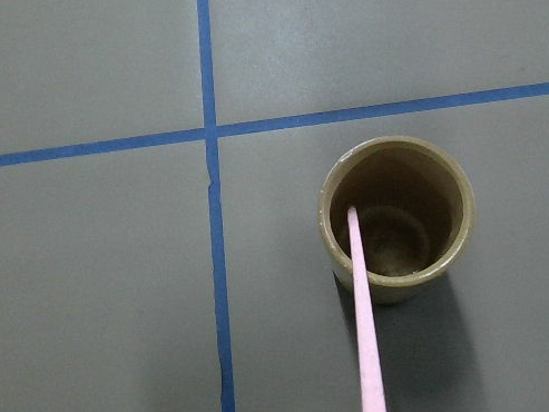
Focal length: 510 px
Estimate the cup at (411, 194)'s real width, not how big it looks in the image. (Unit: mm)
87 mm
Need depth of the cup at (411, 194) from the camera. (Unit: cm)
34.7 cm
